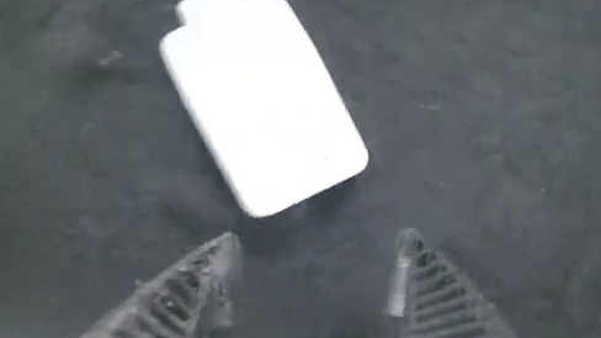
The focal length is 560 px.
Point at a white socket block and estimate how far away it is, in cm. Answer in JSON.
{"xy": [262, 96], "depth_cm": 13.9}
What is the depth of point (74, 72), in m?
0.145
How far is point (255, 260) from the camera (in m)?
0.150
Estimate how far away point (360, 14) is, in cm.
14.8
